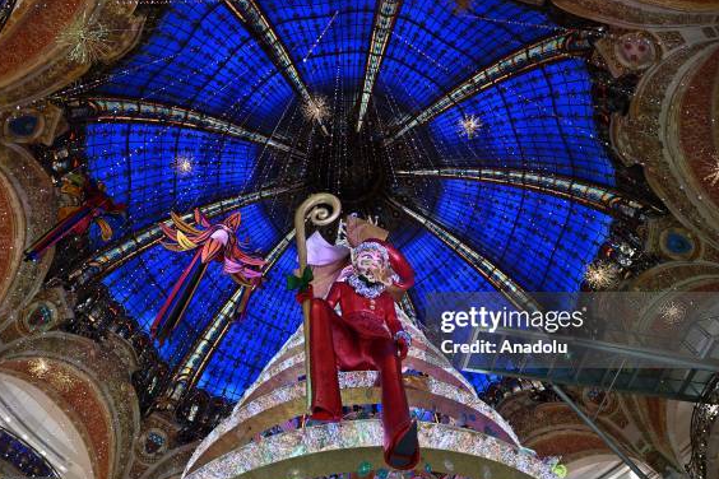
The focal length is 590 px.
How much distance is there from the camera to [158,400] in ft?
57.0

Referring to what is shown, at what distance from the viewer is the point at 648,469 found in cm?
1547

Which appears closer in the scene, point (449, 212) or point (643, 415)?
point (643, 415)

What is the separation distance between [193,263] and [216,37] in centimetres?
652

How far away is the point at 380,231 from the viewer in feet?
25.2

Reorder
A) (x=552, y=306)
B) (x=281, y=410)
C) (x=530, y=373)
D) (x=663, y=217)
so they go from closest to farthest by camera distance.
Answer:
(x=281, y=410) → (x=530, y=373) → (x=663, y=217) → (x=552, y=306)

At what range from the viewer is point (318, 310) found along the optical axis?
5634mm

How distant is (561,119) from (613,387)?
7.53 m

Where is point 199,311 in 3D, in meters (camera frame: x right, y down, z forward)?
(-5.10, 2.30, 18.77)

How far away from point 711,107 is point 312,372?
11.6 meters

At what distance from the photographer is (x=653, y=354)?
37.8 ft

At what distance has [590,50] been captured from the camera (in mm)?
14026

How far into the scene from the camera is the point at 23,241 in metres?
14.0

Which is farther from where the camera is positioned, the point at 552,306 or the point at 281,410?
the point at 552,306

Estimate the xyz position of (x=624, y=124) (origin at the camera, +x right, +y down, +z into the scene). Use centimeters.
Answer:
(631, -275, 1412)

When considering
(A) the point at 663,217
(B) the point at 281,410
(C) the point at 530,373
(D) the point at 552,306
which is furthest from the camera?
(D) the point at 552,306

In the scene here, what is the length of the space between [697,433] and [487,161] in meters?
9.24

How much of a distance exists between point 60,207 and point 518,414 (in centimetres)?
1375

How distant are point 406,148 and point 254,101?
16.6 ft

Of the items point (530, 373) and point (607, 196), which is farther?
point (607, 196)

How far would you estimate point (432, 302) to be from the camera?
1966cm

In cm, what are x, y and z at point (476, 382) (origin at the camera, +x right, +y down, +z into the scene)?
(365, 449, 1846)

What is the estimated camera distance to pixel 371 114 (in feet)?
61.6
